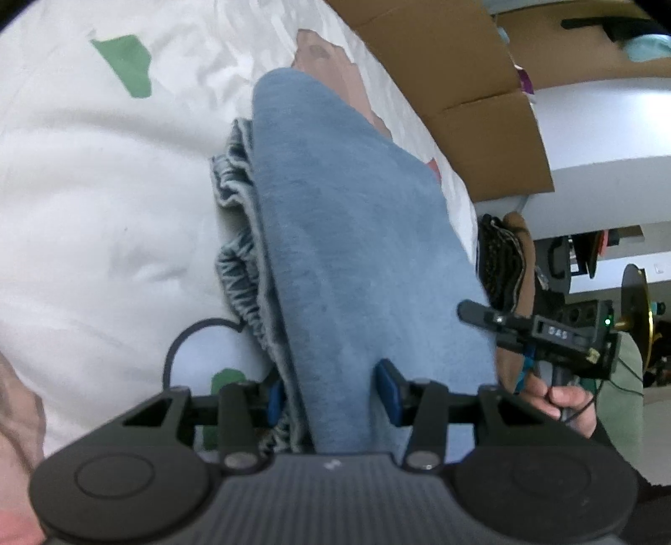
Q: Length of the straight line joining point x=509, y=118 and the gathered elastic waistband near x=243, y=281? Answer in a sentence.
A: Point x=509, y=118 and the gathered elastic waistband near x=243, y=281 sit about 52.7 cm from each other.
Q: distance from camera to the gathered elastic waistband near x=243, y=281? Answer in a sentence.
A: The distance from the camera to the gathered elastic waistband near x=243, y=281 comes out to 14.9 cm.
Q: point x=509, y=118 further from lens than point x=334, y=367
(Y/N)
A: Y
